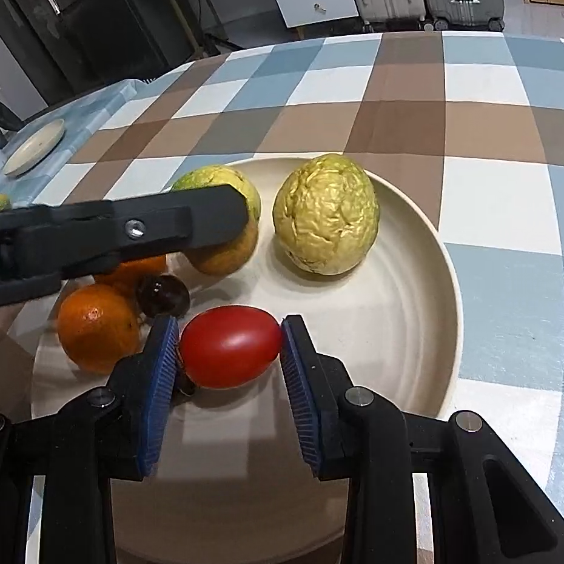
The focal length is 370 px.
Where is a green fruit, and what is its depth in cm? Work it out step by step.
Location: (326, 207)
Endpoints: (295, 171), (361, 260)
Size in the image = √((361 − 295)² + (260 − 171)²) = 111 px
Real size ≈ 4.7 cm
Distance = focal length × real size ÷ size in the image = 370 × 4.7 ÷ 111 = 15.7 cm
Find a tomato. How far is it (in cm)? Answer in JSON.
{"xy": [228, 346], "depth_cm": 11.3}
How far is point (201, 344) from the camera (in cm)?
11.5
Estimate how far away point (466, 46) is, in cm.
26.3
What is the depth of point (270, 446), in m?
0.129
